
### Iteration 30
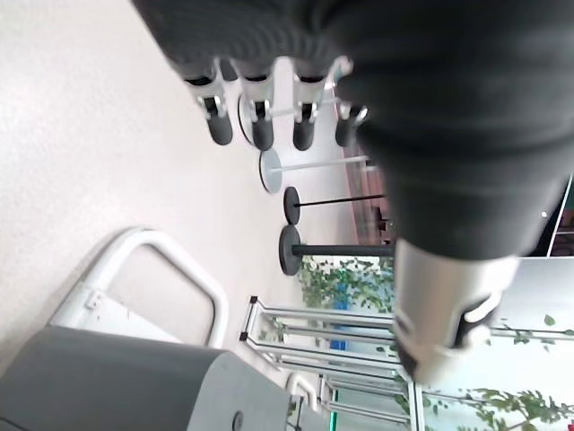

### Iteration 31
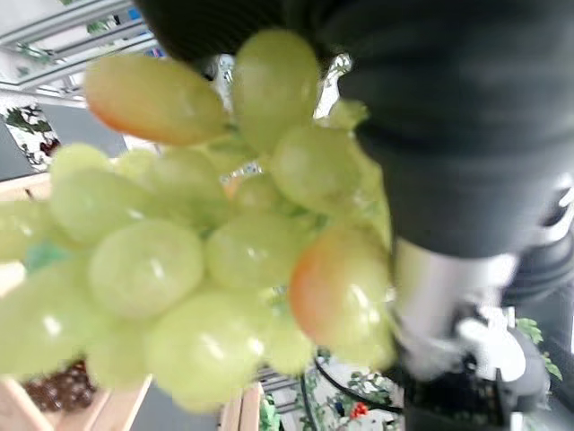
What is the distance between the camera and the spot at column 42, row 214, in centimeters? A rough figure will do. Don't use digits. Eight centimetres
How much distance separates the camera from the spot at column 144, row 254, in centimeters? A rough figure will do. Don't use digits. Seven centimetres
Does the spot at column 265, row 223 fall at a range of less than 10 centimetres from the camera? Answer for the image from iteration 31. Yes
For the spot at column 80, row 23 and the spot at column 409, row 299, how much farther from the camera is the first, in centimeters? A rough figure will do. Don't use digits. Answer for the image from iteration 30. Fifty-five centimetres
